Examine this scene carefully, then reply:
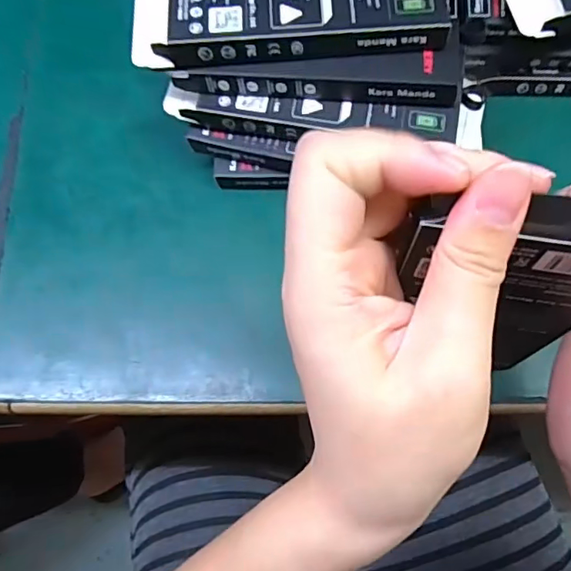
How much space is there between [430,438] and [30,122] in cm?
31.5

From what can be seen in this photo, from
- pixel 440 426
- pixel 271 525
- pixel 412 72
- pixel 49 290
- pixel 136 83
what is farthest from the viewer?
pixel 136 83

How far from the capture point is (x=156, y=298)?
297mm

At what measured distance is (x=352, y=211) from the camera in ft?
0.461

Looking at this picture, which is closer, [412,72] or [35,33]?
[412,72]

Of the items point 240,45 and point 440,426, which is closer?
point 440,426

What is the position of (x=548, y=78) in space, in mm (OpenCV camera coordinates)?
(158, -122, 311)

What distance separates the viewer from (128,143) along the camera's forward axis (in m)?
0.329

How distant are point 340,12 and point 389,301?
0.585 feet

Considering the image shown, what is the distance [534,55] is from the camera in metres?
0.305

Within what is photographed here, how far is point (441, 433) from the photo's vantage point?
133 millimetres

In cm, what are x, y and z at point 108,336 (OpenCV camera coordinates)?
(-9.4, 2.9, 29.1)

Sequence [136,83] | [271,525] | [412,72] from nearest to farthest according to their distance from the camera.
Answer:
1. [271,525]
2. [412,72]
3. [136,83]

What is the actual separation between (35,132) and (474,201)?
0.960ft

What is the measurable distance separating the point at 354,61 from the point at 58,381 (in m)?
0.223

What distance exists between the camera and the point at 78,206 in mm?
318

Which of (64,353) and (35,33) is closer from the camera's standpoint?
(64,353)

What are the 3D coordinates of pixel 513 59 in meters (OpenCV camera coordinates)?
(0.135, -0.130, 0.308)

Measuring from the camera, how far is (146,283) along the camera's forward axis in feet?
0.986

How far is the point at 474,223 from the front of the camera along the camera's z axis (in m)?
0.137

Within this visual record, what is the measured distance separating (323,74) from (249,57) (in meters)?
0.037

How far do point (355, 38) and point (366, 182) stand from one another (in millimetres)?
154

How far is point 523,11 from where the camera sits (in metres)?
0.277
